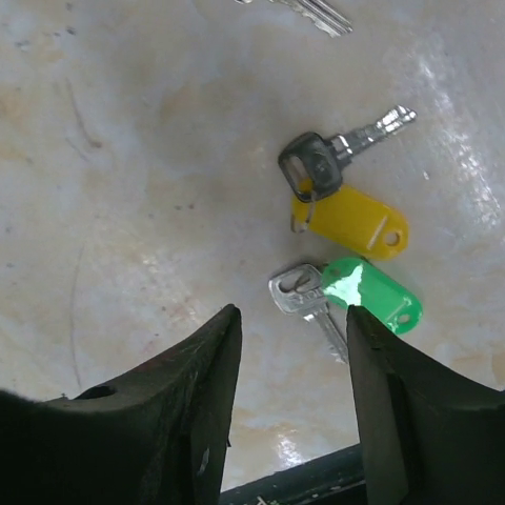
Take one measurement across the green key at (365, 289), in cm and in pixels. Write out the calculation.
True size ≈ 4.6 cm
Opposite edges: (325, 269), (421, 317)
Apparent size = √((421 - 325)² + (317 - 269)²) = 107 px
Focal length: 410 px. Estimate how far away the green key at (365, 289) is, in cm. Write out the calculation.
Distance = focal length · true size / apparent size = 410 · 4.6 / 107 = 17.6 cm
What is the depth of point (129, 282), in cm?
18.3
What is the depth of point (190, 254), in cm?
17.6
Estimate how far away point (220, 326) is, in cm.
11.6
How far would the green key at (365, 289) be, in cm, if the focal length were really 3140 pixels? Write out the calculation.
Distance = focal length · true size / apparent size = 3140 · 4.6 / 107 = 135.0 cm
